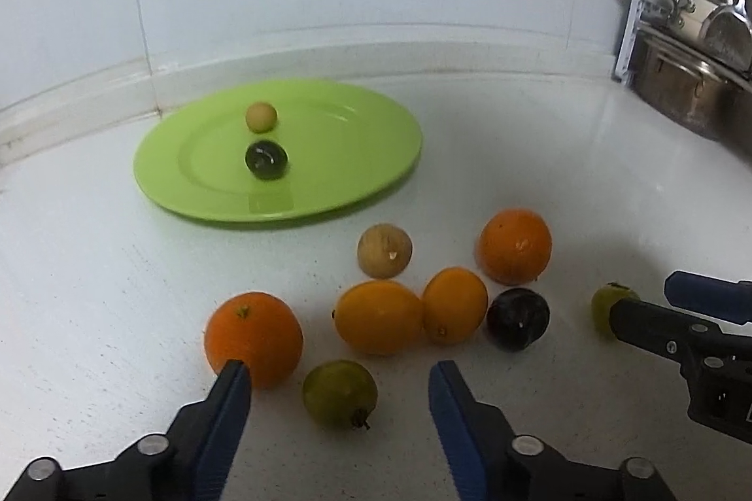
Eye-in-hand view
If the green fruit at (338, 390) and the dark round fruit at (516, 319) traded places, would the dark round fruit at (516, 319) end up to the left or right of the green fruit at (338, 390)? left
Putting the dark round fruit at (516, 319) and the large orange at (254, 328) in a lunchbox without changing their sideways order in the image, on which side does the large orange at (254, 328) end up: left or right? left
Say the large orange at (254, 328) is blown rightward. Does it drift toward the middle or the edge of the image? the middle
